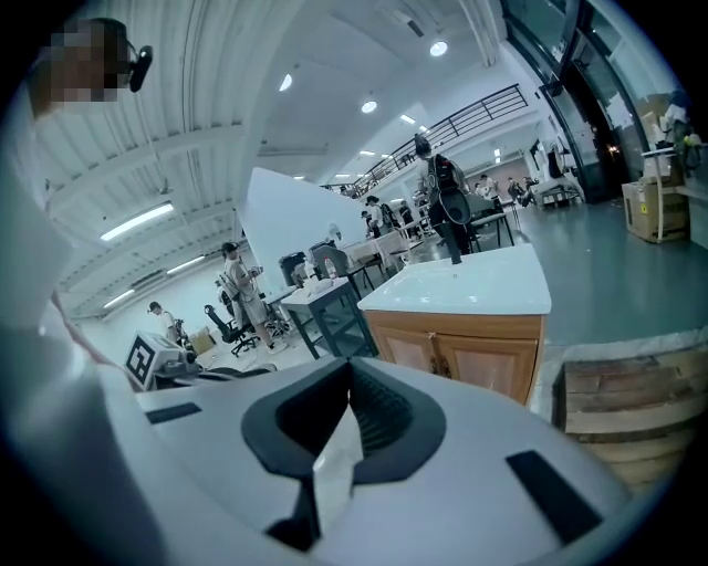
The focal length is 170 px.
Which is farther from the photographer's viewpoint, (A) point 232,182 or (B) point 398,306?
(A) point 232,182

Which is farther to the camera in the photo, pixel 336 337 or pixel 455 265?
pixel 336 337

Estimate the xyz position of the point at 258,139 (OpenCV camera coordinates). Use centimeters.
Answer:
(-115.5, -171.7, 152.9)

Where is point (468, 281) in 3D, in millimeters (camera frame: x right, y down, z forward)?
(368, 5, 470)

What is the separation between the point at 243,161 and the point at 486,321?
2895 millimetres

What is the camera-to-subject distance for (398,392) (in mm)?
65

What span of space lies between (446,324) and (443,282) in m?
0.185

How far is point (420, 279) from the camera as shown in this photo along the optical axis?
0.673 m

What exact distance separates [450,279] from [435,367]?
0.313 meters

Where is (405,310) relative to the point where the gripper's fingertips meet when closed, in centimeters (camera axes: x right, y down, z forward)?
(17.5, 4.4, 40.7)

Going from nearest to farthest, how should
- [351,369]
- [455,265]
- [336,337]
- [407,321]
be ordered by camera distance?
[351,369], [407,321], [455,265], [336,337]

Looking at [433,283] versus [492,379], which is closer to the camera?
[492,379]

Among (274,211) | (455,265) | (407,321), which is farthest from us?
(274,211)

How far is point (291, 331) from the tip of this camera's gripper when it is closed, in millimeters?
3193

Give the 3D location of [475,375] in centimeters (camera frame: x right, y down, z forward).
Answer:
(38.0, 29.8, 40.9)

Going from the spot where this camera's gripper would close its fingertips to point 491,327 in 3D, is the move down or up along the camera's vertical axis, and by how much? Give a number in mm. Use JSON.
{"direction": "down", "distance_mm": 63}

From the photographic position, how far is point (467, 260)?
0.612m

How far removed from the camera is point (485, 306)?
32.2 cm

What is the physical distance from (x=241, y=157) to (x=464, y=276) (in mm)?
2748

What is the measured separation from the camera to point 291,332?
9.496 ft

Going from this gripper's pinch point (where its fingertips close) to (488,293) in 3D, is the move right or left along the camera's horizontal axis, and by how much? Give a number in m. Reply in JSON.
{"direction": "right", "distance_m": 0.353}

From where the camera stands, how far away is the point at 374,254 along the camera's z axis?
8.043 ft

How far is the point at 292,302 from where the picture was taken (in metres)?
1.409

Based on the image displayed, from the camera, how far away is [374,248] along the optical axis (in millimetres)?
2289

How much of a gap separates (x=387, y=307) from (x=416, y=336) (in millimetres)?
137

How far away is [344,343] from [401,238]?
5.824 ft

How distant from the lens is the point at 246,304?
2.286m
